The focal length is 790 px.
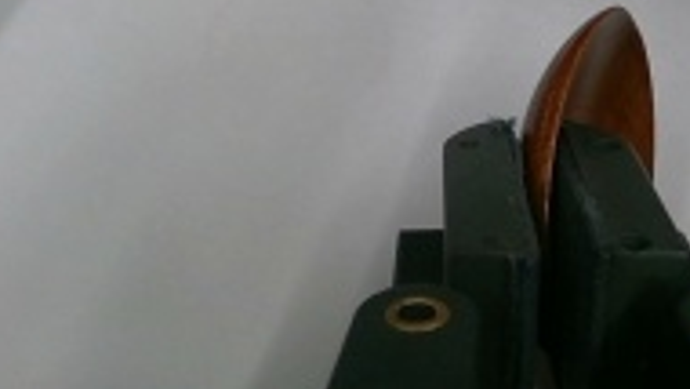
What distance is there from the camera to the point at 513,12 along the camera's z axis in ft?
0.582

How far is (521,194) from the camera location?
0.087 meters

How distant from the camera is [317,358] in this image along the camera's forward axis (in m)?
0.145

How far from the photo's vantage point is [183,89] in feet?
0.565

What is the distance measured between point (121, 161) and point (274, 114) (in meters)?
0.031

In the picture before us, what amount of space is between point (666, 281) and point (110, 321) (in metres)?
0.107

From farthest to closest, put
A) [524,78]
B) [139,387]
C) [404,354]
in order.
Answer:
[524,78] → [139,387] → [404,354]

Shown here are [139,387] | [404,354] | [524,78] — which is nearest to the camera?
[404,354]

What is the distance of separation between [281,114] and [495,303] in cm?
9.9

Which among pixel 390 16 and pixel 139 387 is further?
pixel 390 16

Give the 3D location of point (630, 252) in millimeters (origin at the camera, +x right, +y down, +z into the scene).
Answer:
(27, 5, 71)

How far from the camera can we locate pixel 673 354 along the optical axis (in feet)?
0.220

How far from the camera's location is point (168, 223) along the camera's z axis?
158 mm

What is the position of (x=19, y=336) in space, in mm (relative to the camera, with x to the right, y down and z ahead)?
(-56, 25, 150)

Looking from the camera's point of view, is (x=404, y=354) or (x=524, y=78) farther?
(x=524, y=78)

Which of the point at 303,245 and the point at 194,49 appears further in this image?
the point at 194,49

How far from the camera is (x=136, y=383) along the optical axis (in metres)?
0.145

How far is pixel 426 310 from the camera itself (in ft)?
0.234

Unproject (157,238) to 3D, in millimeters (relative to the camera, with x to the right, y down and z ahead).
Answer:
(-35, 8, 157)

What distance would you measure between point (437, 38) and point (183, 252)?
7.1 cm

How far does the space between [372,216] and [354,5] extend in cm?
5.3

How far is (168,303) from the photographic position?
151 millimetres
